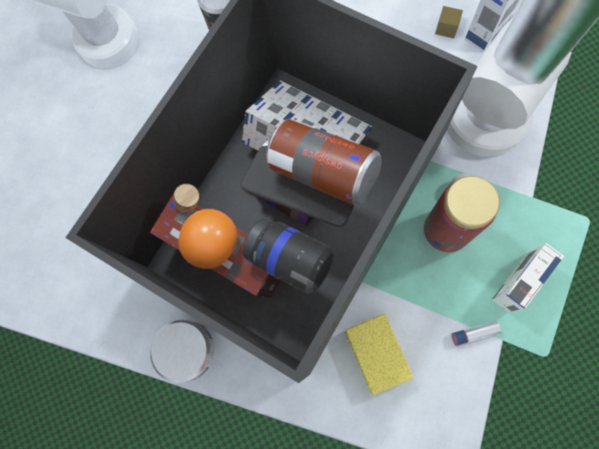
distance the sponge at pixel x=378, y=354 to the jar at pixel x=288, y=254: 0.21 m
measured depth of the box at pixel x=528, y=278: 0.66 m
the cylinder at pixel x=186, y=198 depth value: 0.65 m
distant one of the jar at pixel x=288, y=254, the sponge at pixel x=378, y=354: The sponge
